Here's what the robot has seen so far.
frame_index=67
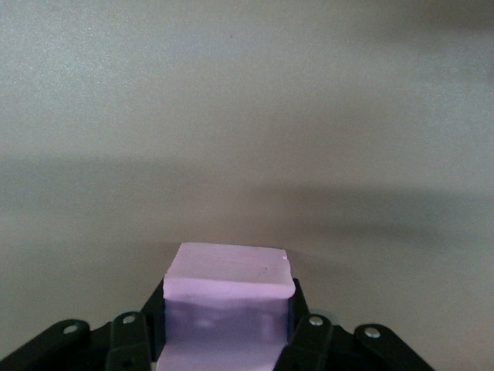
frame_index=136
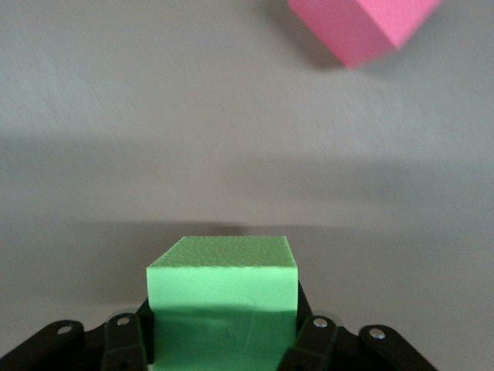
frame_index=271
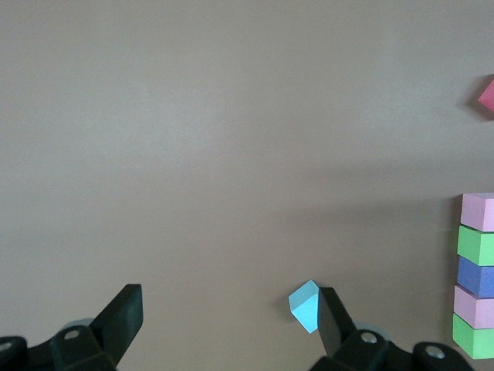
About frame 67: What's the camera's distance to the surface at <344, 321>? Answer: 198 mm
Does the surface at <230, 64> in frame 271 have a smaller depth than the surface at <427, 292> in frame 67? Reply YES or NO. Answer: NO
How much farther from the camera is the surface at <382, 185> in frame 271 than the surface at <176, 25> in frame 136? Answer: 395 mm
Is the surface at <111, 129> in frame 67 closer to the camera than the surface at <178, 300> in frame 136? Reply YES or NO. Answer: NO
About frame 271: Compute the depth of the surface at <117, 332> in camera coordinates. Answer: 124 mm
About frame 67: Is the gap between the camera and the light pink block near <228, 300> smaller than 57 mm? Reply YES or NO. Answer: NO
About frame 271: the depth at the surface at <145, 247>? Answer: 615 mm
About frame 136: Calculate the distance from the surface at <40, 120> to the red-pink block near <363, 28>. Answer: 199 mm
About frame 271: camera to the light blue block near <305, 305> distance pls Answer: 563 mm
